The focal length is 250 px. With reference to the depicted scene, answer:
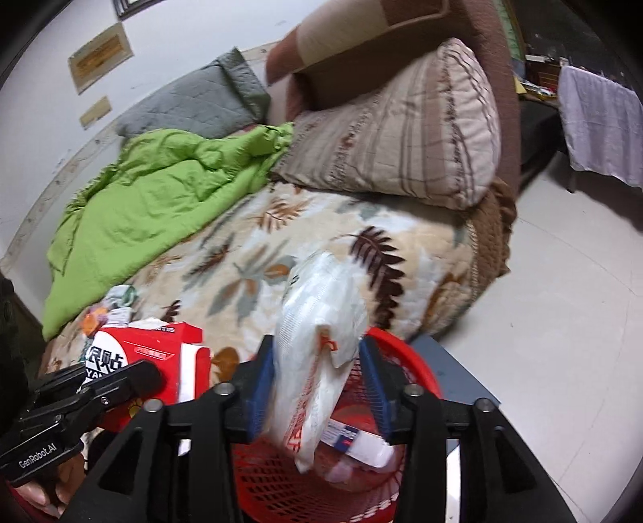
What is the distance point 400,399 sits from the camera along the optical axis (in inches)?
2.91

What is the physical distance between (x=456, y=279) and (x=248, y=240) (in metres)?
0.385

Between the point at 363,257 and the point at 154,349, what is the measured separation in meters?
0.267

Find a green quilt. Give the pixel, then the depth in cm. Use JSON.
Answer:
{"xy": [153, 201], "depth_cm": 68.6}

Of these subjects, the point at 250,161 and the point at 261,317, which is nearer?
the point at 261,317

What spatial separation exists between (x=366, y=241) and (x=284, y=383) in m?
0.268

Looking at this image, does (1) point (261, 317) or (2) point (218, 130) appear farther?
(2) point (218, 130)

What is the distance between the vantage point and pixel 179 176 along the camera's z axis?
70.5 cm

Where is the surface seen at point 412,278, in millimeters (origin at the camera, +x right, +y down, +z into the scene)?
(123, 0, 304)

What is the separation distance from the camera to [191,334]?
5.85 inches

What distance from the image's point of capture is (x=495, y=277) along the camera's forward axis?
41.1cm

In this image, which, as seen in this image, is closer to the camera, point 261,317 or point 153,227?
point 261,317

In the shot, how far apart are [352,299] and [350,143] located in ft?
1.402

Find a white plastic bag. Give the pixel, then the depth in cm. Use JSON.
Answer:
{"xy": [322, 318], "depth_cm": 10.5}

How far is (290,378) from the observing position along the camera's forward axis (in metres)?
0.105

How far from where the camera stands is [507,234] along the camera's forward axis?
0.373 m

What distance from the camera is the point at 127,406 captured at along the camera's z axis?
99 millimetres

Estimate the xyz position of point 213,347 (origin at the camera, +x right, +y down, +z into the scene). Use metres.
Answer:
(-0.135, 0.091, 0.294)

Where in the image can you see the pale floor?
[563, 322]

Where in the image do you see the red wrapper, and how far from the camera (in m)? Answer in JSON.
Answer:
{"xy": [149, 354], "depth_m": 0.117}

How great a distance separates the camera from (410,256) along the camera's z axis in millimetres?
308
